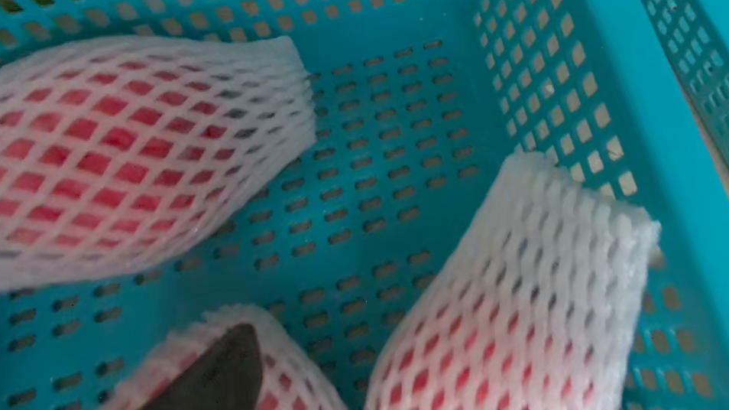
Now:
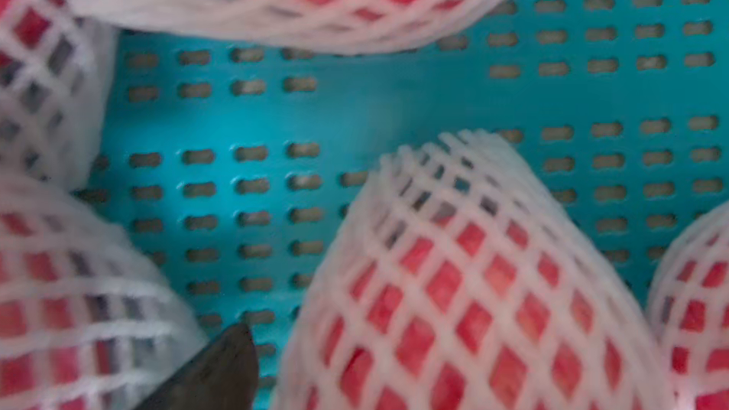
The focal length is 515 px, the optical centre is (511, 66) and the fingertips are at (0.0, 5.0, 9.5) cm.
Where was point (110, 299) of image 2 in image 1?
out of view
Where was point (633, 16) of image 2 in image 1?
[357, 197]
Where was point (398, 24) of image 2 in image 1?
[130, 244]
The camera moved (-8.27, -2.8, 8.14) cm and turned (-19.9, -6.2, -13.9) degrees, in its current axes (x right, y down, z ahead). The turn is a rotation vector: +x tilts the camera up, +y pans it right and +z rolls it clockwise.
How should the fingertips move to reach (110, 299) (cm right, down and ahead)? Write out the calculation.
In image 1: out of view, so can't triangulate
Estimated depth ≈ 11.9 cm
Right of the camera ≈ -9.3 cm
Down from the camera ≈ 5.0 cm
Offset = (right, down, depth) - fingertips = (-9.3, 5.0, 11.9) - (0.0, 5.0, 9.5) = (-9.3, 0.0, 2.4) cm
Between the fingers? no
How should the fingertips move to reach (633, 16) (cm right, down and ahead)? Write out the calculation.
In image 1: (357, 197)
Lens distortion: small
Corrected for the turn = (357, 197) rotated by (19.9, 6.2, 13.9) degrees = (413, -17)
Parallax in x = 413 - 633 = -220 px
Pixels from centre = 413 - 511 = -98 px
Depth = (focal length * move right - pixels from centre * move ahead) / parallax = (515 * (-8.27) - (-98) * 8.14) / (-220) = (-4259.05 - (-797.72)) / (-220) = -3461.33 / (-220) = 15.7 cm
Right of the camera = (x - centre x) * depth / focal length = (633 - 511) * 15.7 / 515 = 3.7 cm
Down from the camera = (y - centre y) * depth / focal length = (16 - 66) * 15.7 / 515 = -1.5 cm
Offset = (right, down, depth) - fingertips = (3.7, -1.5, 15.7) - (0.0, 5.0, 9.5) = (3.7, -6.5, 6.2) cm
Between the fingers? no
